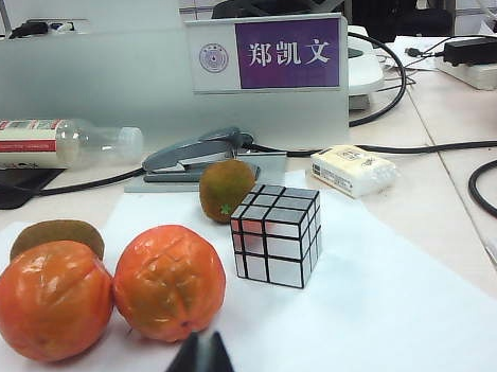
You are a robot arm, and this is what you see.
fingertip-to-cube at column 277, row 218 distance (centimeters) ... 26.7
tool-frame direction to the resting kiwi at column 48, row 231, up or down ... down
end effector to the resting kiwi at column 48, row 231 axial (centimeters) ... 22.6
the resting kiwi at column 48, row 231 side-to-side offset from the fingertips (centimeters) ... left by 15.4
